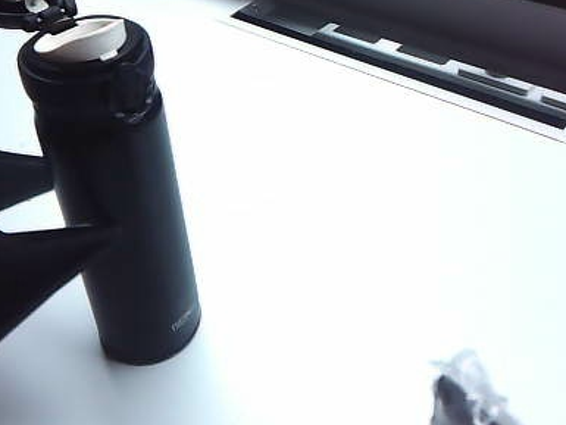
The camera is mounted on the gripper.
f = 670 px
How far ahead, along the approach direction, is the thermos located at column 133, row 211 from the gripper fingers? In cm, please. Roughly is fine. 20cm
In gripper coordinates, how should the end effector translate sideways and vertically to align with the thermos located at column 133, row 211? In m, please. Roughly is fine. 0.05m to the left; 0.13m down
